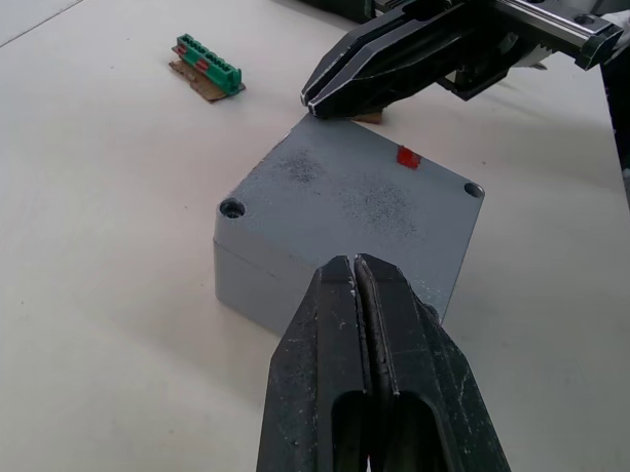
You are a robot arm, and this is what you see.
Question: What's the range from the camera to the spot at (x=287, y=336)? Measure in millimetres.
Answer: 69 mm

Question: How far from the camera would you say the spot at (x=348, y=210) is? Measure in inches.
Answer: 5.1 in

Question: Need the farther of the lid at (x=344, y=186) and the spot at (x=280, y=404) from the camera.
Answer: the lid at (x=344, y=186)

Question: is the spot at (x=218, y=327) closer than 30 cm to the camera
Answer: yes

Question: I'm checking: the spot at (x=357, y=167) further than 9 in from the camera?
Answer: no

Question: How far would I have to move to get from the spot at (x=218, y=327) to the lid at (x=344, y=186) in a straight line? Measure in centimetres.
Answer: 6.6 cm

